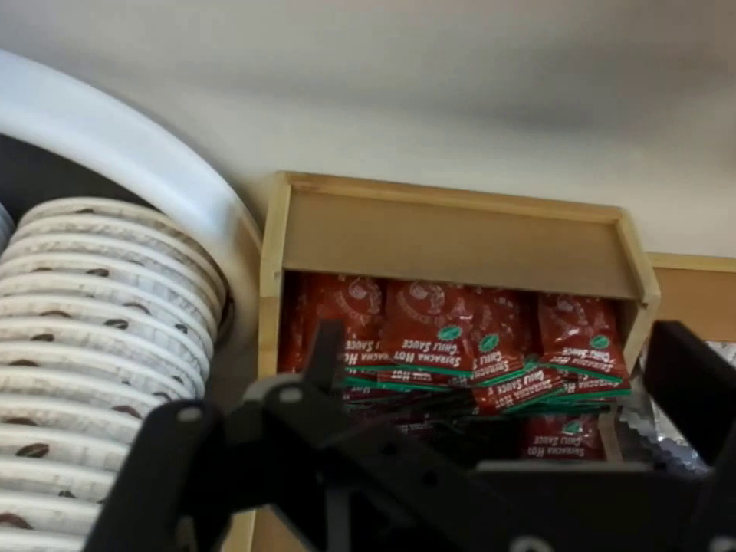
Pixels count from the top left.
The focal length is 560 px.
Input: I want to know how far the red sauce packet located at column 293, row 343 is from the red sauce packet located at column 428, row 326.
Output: 5.9 centimetres
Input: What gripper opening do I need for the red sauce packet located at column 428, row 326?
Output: 3.4 centimetres
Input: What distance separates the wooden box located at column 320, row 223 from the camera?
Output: 23.3 centimetres
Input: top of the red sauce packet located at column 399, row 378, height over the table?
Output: 8.3 centimetres
